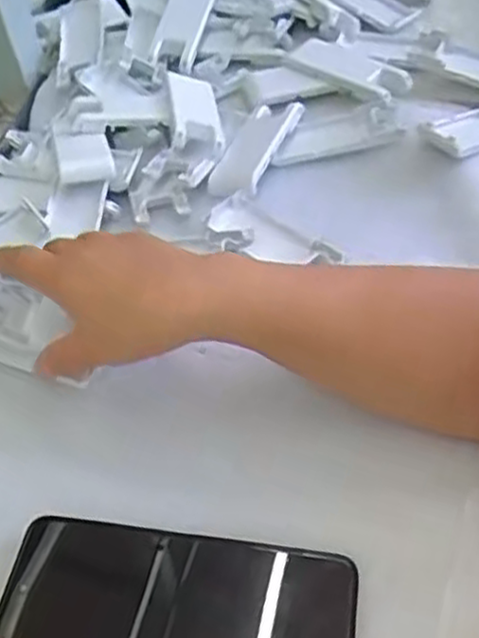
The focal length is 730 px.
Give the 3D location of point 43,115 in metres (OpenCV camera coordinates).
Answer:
(-0.161, -0.165, 0.607)

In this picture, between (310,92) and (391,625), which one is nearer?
(391,625)

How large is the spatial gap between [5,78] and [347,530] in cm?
47.7

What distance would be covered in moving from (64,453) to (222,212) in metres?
0.204

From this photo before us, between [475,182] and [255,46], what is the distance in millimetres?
241

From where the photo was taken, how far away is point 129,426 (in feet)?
1.338

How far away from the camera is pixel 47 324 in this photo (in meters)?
0.432

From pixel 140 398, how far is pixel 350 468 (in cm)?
12.8

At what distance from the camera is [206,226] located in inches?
19.60

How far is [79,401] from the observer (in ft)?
1.376

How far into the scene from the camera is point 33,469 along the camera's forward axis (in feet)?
1.294

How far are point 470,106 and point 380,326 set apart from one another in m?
0.296

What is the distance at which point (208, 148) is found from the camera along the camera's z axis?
0.545 meters

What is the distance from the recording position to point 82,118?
54.2 centimetres

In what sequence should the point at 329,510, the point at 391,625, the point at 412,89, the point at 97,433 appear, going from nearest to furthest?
1. the point at 391,625
2. the point at 329,510
3. the point at 97,433
4. the point at 412,89

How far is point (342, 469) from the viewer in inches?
15.00

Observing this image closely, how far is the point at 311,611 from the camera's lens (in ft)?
1.068

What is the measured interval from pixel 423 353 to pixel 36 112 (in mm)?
411

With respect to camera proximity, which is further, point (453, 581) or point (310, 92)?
point (310, 92)

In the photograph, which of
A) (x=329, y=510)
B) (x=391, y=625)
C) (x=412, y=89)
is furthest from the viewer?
(x=412, y=89)

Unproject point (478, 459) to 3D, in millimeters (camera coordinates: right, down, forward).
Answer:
(125, 74, 380)

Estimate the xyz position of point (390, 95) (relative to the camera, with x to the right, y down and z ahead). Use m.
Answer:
(0.114, -0.169, 0.565)

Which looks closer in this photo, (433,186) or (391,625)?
(391,625)
